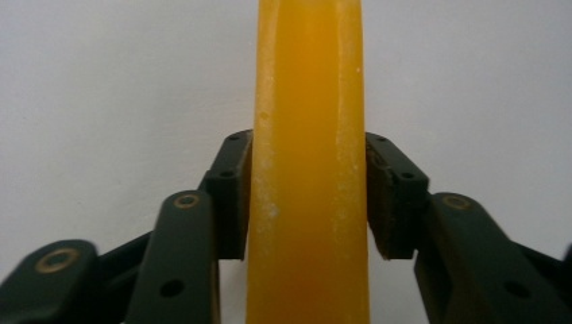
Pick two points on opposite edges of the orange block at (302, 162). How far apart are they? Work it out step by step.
Physical span ~ 3.3 cm
Opposite edges: (252, 162), (364, 162)
Span in pixels = 364 - 252 = 112 px
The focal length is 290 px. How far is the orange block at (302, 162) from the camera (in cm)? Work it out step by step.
Distance = focal length * physical span / span in pixels = 290 * 3.3 / 112 = 8.5 cm
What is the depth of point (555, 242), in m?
0.14
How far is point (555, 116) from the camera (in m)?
0.15
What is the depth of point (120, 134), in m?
0.14
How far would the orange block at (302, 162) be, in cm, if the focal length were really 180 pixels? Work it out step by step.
Distance = focal length * physical span / span in pixels = 180 * 3.3 / 112 = 5.3 cm
